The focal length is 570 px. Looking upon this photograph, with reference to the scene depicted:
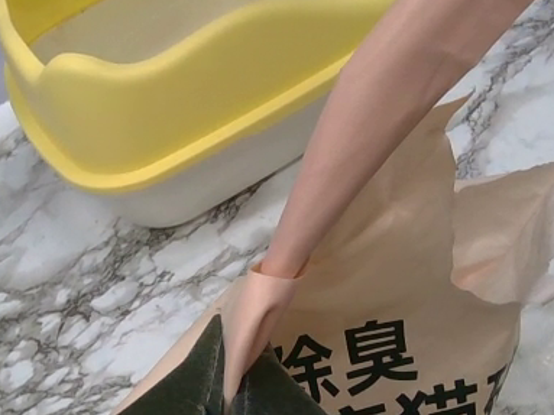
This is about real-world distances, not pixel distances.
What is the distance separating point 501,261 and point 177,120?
0.240m

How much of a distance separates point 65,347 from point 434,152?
360 millimetres

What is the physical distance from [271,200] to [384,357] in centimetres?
30.9

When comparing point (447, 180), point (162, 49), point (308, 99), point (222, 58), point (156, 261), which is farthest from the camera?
point (162, 49)

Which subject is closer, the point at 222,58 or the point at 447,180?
the point at 447,180

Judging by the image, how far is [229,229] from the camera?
1.507 feet

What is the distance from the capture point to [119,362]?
1.315ft

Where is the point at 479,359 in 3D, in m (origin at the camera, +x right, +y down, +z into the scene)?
(0.064, 0.048, 0.177)

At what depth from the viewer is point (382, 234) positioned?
0.146 metres

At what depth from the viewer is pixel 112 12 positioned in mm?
580

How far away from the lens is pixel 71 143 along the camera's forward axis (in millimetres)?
396

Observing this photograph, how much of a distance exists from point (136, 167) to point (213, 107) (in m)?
0.067

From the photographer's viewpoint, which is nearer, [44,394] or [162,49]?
[44,394]

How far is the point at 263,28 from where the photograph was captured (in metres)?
0.389

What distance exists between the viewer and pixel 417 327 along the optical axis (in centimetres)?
16.8

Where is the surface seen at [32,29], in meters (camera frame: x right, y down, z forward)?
(-0.228, -0.165, 0.536)

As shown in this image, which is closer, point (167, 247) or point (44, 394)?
point (44, 394)

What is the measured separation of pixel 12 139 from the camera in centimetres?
60.1

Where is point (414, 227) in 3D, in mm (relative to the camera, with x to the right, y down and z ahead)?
(35, 5, 147)

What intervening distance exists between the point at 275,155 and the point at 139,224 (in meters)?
0.131

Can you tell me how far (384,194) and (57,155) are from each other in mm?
341

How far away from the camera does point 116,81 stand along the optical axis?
36.1 centimetres

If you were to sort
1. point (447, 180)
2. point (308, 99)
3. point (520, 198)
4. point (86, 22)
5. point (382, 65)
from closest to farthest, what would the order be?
point (382, 65) < point (447, 180) < point (520, 198) < point (308, 99) < point (86, 22)
